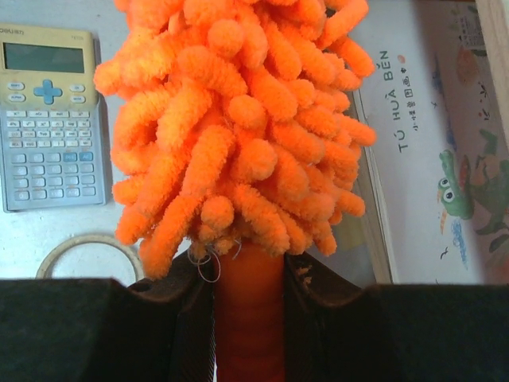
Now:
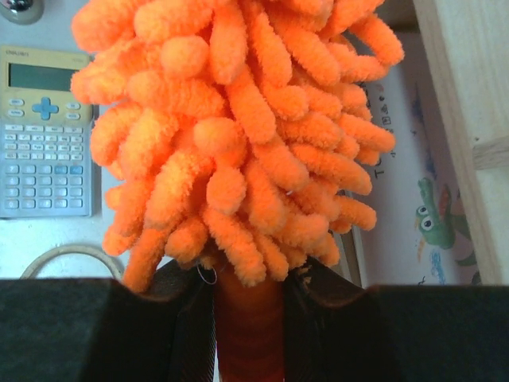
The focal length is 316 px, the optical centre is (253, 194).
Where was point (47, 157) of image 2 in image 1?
[54, 144]
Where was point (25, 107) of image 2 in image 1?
[26, 91]
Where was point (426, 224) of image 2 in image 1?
[448, 196]
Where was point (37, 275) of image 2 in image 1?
[54, 268]
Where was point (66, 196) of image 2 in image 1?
[78, 185]
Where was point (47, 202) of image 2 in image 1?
[58, 192]
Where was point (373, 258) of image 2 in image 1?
[399, 232]
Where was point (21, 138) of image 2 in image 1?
[24, 124]
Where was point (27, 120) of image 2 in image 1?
[29, 105]
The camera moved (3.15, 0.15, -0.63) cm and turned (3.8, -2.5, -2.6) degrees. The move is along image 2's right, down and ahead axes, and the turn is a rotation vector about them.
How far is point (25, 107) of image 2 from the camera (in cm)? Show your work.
Match in image 1: (26, 91)
Lens distortion: small
With the camera's turn undone = (26, 91) rotated by (-3.8, 2.5, 2.6) degrees = (55, 107)
Shift in x = 55 - 25 = 30 px
Pixels from centre = 55 - 253 = -198 px
Depth = (focal length × move right - pixels from centre × move ahead) / shift = (316 × 3.15 - (-198) × (-0.63)) / 30 = (995.4 - 124.74) / 30 = 870.66 / 30 = 29.0 cm
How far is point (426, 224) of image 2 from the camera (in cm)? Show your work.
Match in image 1: (448, 196)
Lens distortion: small
With the camera's turn undone = (448, 196) rotated by (-3.8, 2.5, 2.6) degrees = (468, 227)
Shift in x = 468 - 426 = 42 px
Pixels from centre = 468 - 253 = 215 px
Depth = (focal length × move right - pixels from centre × move ahead) / shift = (316 × 3.15 - 215 × (-0.63)) / 42 = (995.4 - (-135.45)) / 42 = 1130.85 / 42 = 26.9 cm
